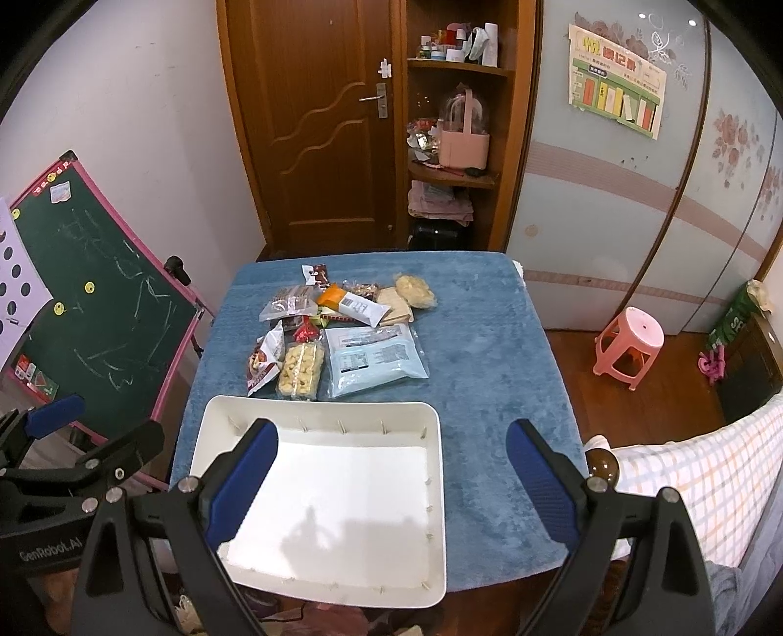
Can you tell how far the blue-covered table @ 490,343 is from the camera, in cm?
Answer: The blue-covered table @ 490,343 sits about 51.6 cm away.
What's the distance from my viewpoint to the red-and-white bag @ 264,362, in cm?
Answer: It's about 44.0 cm away.
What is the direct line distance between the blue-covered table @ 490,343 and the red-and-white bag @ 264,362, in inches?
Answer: Just about 15.1 in.
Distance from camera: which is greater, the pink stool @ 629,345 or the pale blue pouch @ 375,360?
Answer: The pink stool, it's more distant.
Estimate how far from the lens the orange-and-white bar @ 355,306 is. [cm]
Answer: Looks like 52.1 cm.
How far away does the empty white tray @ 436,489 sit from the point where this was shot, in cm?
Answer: The camera is 31.5 cm from the empty white tray @ 436,489.
